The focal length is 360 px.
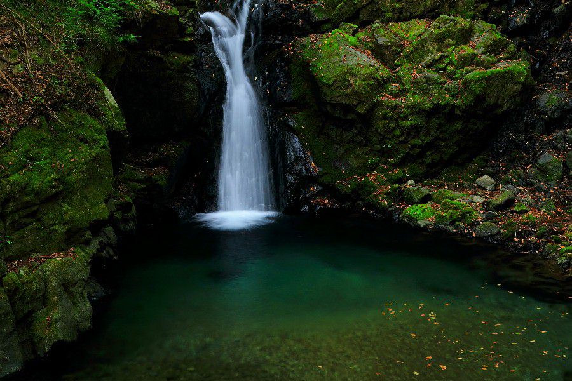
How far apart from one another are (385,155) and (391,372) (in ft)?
33.6

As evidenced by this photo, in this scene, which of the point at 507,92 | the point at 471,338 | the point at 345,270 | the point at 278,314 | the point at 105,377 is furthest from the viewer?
the point at 507,92

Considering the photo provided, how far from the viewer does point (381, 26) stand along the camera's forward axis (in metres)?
14.4

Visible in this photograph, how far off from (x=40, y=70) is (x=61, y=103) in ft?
1.99

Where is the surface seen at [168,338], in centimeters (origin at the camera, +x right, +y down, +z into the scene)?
(-169, 212, 510)

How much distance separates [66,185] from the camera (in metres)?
5.67

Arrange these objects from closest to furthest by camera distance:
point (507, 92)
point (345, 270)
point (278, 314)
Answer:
1. point (278, 314)
2. point (345, 270)
3. point (507, 92)

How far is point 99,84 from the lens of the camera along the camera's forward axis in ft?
23.2

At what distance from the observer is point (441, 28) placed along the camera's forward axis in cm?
1333

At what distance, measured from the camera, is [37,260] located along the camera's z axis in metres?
4.90

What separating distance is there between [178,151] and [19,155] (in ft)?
25.2

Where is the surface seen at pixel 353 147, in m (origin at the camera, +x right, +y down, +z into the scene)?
(2.60, -1.67, 13.84)

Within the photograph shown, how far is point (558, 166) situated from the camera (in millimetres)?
10734

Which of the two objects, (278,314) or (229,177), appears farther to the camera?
(229,177)

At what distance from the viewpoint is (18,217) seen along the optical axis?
5.00 m

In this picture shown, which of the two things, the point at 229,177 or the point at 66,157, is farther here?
the point at 229,177

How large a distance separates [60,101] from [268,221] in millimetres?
7742

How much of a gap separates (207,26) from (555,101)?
12.9 m

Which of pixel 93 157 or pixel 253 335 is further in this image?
pixel 93 157

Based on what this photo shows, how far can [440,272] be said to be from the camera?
7824 millimetres

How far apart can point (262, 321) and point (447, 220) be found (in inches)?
289

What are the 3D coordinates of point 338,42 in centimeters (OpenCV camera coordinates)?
(204, -576, 1389)

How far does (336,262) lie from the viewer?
863 cm
